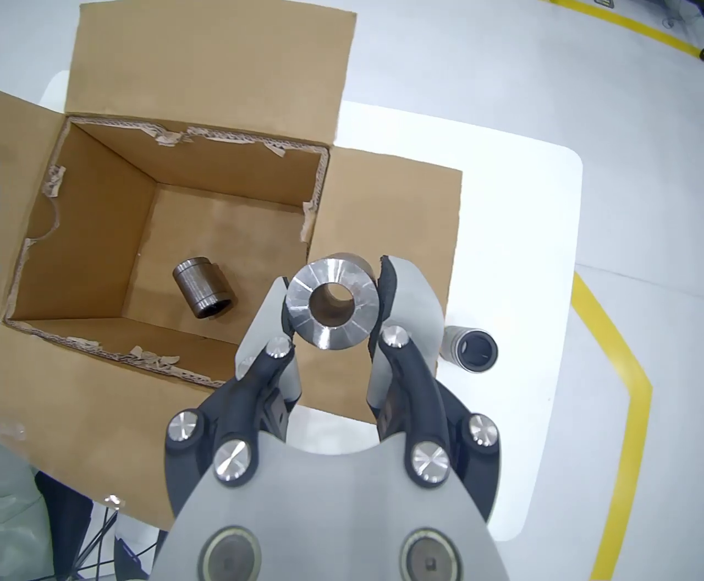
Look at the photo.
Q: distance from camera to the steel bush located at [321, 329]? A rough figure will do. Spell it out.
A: one hundred two millimetres
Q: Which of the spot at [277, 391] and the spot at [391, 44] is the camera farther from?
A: the spot at [391, 44]
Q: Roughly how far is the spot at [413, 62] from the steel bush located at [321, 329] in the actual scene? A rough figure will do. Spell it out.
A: one thousand four hundred eighty-five millimetres
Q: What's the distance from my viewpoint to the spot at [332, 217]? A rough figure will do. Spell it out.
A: two hundred thirty-two millimetres
